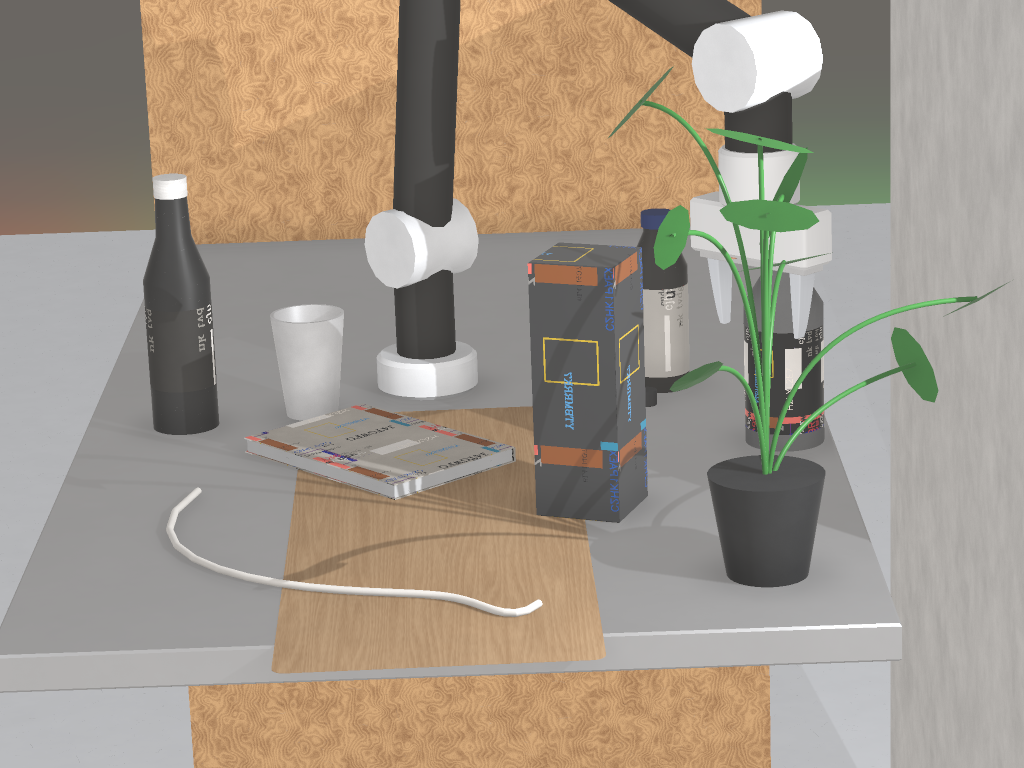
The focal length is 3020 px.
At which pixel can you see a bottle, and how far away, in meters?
(179, 319), 2.690 meters

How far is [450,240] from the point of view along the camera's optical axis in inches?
109.37

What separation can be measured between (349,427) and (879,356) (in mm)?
3246

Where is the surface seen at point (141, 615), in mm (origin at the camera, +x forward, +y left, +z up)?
(2277, 280, -175)

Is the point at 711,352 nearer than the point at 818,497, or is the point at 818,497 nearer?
the point at 818,497

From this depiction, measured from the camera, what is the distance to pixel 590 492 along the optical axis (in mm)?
2443

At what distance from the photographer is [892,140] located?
3402mm

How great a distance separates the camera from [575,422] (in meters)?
2.431

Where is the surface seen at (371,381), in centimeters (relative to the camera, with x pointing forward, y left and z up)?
(286.5, 13.3, 0.2)

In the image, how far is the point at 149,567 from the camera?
2.380 meters

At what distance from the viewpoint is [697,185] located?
3.414 m

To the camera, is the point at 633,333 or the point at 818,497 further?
the point at 633,333

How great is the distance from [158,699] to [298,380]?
161.4 cm

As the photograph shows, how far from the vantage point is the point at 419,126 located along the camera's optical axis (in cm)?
273.3

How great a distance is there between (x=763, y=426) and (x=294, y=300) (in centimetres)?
99.2

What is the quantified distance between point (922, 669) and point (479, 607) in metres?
1.159

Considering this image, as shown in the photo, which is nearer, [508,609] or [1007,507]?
[508,609]

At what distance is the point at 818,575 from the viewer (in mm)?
2308
